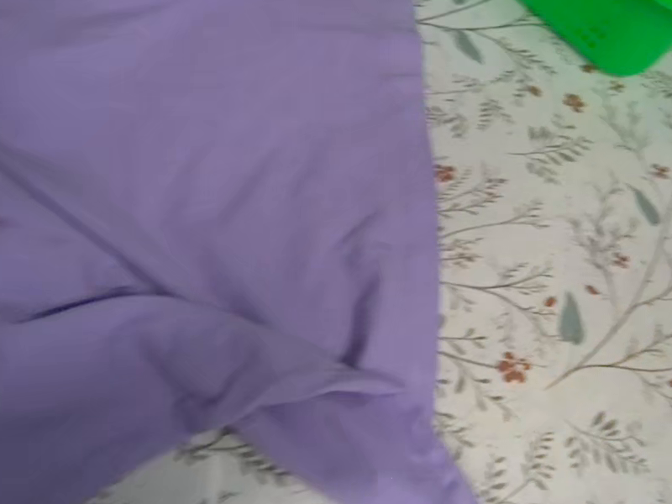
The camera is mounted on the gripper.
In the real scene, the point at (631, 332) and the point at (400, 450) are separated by 170 mm, point to point.
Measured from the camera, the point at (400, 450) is 256 mm away.
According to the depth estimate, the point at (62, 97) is 359 mm from the camera.
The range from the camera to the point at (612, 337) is 319 mm.
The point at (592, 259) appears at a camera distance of 343 mm.
